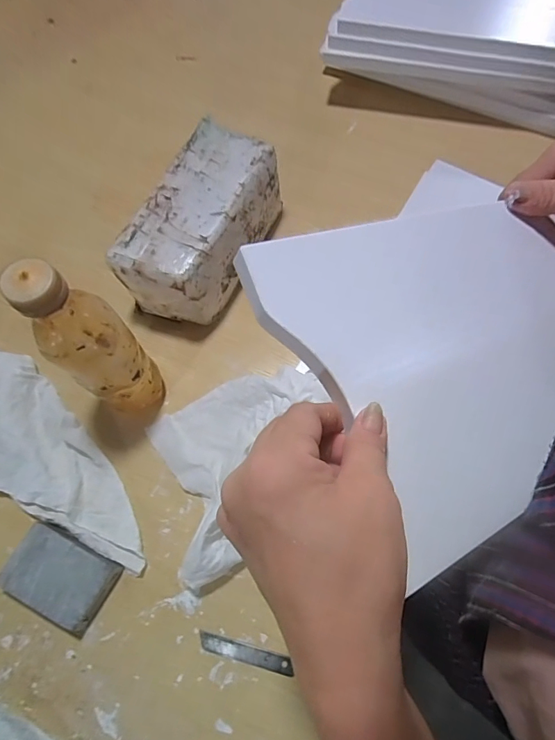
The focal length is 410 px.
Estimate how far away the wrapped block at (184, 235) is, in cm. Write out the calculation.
Endpoints: (264, 141), (143, 312)
True size ≈ 25.1 cm
Apparent size = √((264 - 143)² + (312 - 141)²) = 209 px
Distance = focal length × true size / apparent size = 410 × 25.1 / 209 = 49.2 cm
